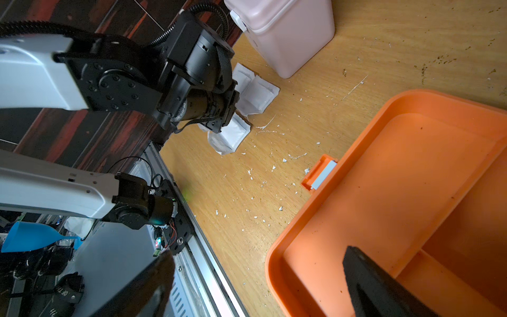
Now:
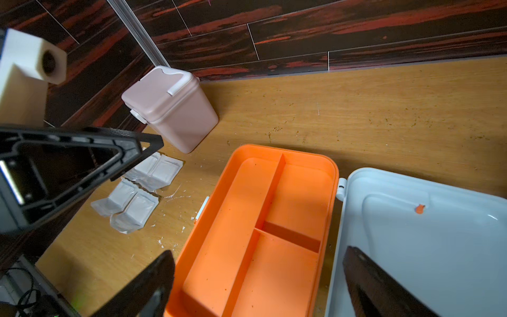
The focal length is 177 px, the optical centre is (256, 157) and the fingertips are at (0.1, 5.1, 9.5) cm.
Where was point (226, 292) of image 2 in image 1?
[343, 296]
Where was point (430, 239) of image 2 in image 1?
out of view
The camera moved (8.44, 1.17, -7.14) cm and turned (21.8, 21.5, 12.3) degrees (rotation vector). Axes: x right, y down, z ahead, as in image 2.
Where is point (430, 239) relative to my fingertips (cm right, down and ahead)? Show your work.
In image 1: out of view, so can't triangulate
Depth: about 18.5 cm
Right of the camera: about 18.1 cm
Down from the camera: about 8.0 cm
From the fingertips = (right, down, depth) - fingertips = (18.1, 8.0, 18.5) - (0.1, 5.1, 9.5) = (18.0, 2.9, 9.0) cm
Is that point where the fingertips would close? no
